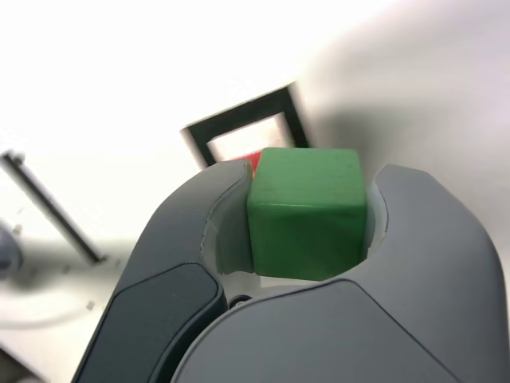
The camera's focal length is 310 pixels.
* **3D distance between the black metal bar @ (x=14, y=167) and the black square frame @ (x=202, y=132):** 19.9 centimeters
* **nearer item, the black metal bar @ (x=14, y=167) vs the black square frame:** The black square frame
